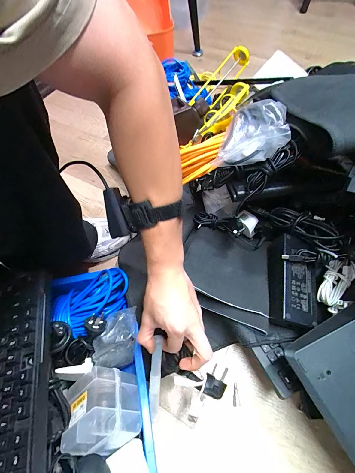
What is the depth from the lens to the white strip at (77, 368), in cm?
40.1
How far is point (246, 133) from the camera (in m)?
0.383
